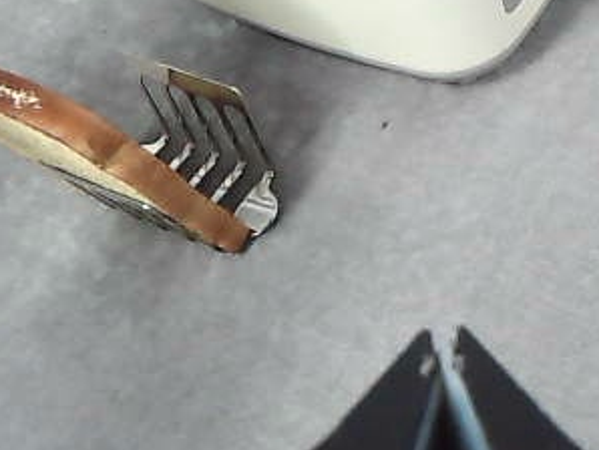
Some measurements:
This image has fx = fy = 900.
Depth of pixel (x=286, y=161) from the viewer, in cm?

50.3 centimetres

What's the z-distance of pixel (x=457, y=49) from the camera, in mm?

447 millimetres

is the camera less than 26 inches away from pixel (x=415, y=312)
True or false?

True

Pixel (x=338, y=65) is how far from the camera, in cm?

52.4 centimetres

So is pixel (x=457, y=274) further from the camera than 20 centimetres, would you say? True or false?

True

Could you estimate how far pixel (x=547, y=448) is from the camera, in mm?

92 millimetres

